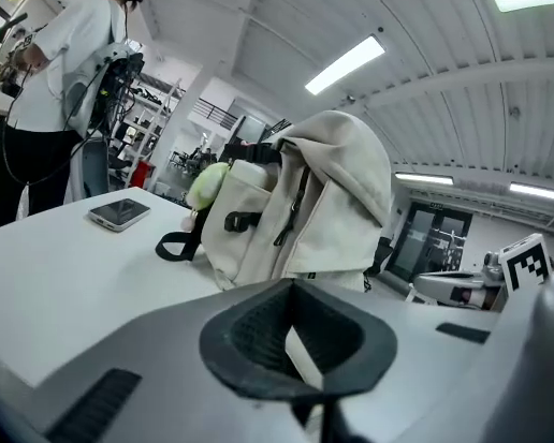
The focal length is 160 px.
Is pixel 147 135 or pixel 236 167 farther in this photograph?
pixel 147 135

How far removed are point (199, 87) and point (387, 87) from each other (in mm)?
3169

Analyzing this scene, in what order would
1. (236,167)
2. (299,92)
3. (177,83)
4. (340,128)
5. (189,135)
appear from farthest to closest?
1. (189,135)
2. (299,92)
3. (177,83)
4. (236,167)
5. (340,128)

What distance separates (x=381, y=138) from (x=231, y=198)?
3.55 metres

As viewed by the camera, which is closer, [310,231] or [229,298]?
[229,298]

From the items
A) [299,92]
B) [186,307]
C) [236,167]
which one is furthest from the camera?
[299,92]

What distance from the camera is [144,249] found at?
0.24m

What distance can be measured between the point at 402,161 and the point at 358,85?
7.341 feet

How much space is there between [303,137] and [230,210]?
6.33 inches

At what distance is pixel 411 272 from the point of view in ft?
12.27

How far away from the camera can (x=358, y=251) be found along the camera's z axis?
0.911 ft

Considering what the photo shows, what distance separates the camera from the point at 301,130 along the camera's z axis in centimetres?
23.2

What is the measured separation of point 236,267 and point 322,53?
100.69 inches

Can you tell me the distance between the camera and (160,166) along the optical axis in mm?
2589

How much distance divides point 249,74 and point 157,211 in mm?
3478

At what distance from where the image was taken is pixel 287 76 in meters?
2.13

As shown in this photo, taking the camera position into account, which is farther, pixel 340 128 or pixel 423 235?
pixel 423 235

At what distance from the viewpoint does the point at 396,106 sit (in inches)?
64.42

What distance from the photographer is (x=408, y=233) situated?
4.11 metres

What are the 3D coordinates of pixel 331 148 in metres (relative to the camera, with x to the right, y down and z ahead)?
(0.071, -0.096, 0.192)

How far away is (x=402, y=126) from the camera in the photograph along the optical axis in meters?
1.94

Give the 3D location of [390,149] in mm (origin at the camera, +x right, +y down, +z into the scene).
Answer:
(2404, -1492, 2753)

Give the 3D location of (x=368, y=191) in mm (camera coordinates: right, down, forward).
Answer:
(154, -48, 243)
